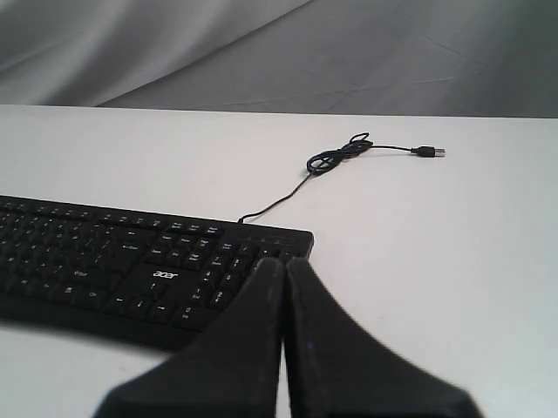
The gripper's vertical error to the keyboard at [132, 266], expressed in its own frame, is 12.0 centimetres down.
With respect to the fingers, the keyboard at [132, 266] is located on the left.
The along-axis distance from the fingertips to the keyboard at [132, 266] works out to 23.4 centimetres.
